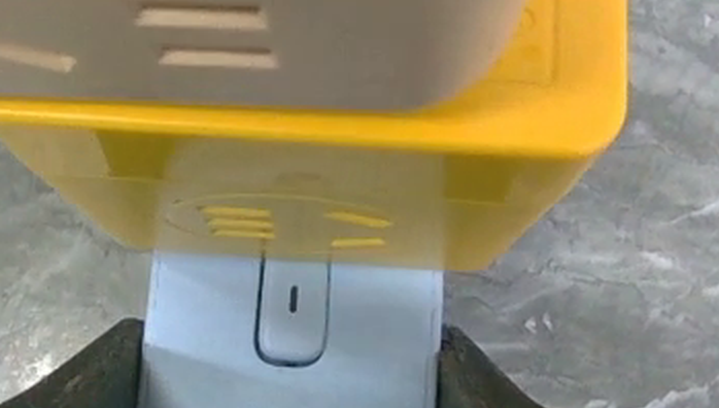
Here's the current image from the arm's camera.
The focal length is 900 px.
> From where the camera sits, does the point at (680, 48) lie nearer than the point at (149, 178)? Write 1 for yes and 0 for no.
0
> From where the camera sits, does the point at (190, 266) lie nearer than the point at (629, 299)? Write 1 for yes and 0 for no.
1
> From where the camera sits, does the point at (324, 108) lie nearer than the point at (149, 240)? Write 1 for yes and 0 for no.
1
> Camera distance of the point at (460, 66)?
Roughly 62 millimeters.
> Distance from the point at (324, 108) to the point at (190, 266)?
Roughly 65 millimeters.
